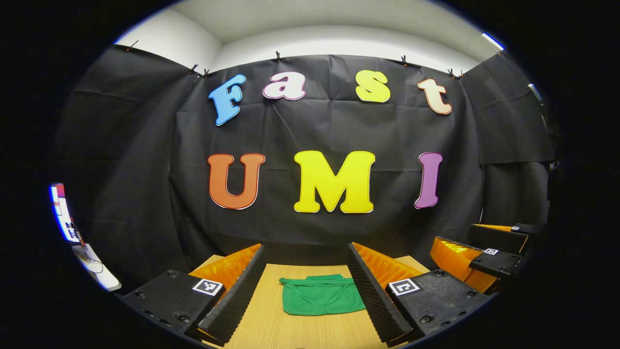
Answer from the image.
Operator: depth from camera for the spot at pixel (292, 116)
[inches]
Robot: 21.8 inches.
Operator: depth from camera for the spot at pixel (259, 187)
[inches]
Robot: 22.5 inches.
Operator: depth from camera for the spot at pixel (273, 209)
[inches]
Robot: 22.7 inches.
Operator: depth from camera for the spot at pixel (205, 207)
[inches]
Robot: 22.4 inches.
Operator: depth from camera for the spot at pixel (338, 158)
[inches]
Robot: 21.9 inches.
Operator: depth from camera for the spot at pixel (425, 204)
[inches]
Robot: 21.3 inches.
